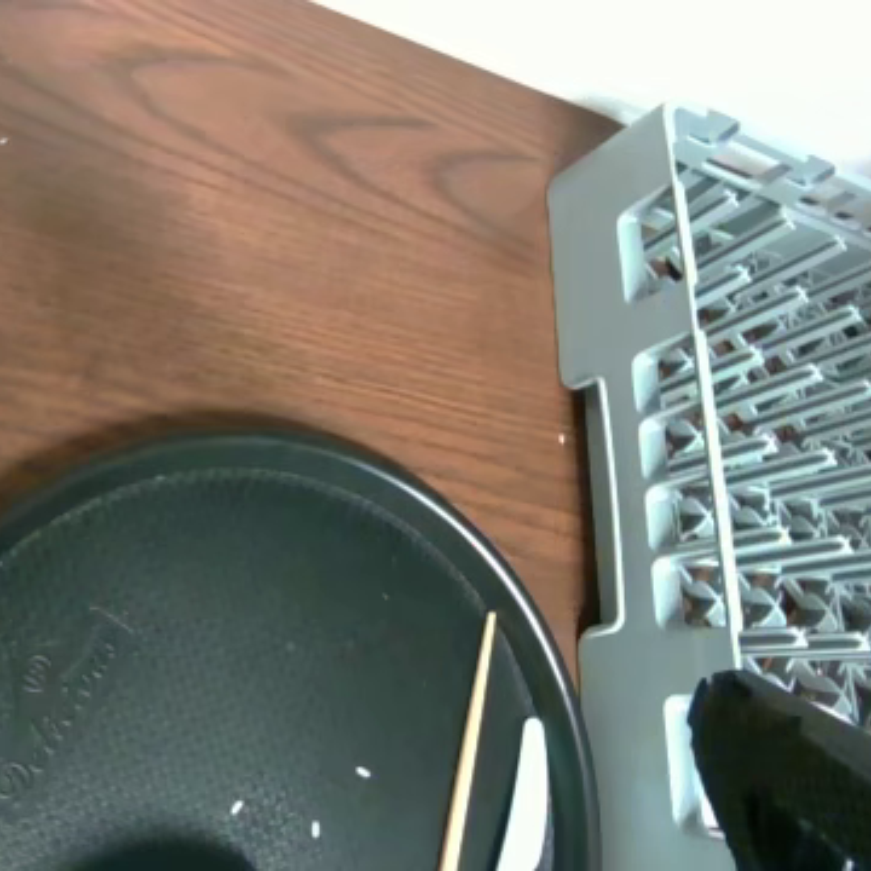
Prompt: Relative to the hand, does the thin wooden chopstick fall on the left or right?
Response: Right.

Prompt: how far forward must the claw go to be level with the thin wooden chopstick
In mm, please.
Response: 256 mm.

